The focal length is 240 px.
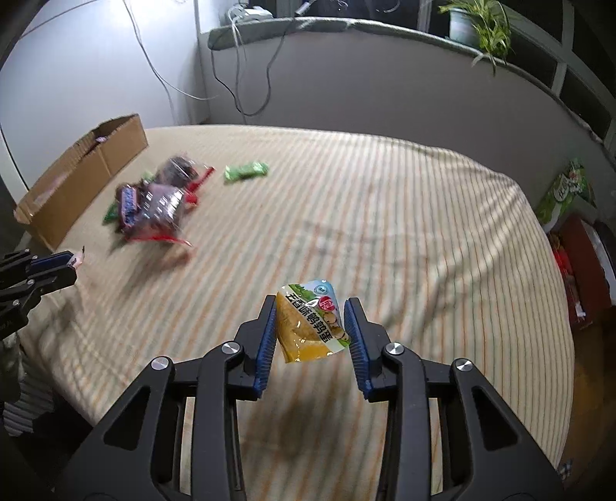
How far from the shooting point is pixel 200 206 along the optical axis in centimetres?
21.9

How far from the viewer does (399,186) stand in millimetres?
236

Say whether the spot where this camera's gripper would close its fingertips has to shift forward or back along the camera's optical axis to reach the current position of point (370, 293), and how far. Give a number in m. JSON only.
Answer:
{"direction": "forward", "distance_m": 0.029}

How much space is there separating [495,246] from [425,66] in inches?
19.22

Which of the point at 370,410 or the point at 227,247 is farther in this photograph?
the point at 227,247

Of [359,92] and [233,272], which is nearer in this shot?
[233,272]

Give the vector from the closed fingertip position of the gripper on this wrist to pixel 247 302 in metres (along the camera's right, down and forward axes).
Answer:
(-0.043, 0.004, 0.026)

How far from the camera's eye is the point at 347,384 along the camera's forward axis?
4.73 inches

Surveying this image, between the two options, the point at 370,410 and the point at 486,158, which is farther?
the point at 486,158

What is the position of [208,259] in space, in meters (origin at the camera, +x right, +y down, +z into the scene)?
(-0.081, 0.013, 0.179)

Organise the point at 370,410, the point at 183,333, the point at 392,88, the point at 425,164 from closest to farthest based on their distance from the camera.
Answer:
the point at 370,410 → the point at 183,333 → the point at 425,164 → the point at 392,88

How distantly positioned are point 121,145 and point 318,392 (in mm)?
406

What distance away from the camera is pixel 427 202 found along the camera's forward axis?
0.722ft

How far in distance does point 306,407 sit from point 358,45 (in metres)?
0.659

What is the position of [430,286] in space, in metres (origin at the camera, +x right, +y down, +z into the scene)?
(0.090, 0.032, 0.158)

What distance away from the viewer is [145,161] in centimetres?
28.6

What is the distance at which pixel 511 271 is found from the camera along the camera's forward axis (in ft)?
0.536

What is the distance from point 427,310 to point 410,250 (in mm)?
54

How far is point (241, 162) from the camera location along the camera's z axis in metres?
0.266

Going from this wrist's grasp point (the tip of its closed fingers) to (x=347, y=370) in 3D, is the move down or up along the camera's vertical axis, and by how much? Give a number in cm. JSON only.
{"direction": "down", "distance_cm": 3.9}

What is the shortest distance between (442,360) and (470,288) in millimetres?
67

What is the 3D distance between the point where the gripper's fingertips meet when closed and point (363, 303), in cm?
4.3

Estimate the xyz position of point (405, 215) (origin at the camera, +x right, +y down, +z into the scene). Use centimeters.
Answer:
(9.1, -2.6, 20.9)

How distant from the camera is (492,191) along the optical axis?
0.235m

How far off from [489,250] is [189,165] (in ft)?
1.048

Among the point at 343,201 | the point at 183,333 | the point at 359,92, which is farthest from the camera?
the point at 359,92

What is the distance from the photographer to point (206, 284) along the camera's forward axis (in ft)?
0.538
